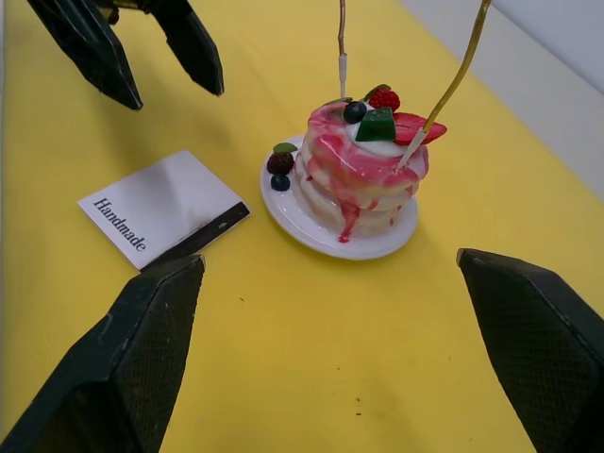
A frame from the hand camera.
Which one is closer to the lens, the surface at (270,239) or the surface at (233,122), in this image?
The surface at (270,239).
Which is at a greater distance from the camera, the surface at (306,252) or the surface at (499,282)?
The surface at (306,252) sits farther back.
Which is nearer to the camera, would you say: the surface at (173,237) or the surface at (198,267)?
Pretty sure it's the surface at (198,267).
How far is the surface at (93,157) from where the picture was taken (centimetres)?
Estimated at 25.6 centimeters.
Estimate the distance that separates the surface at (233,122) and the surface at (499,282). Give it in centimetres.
About 26.9 centimeters apart.
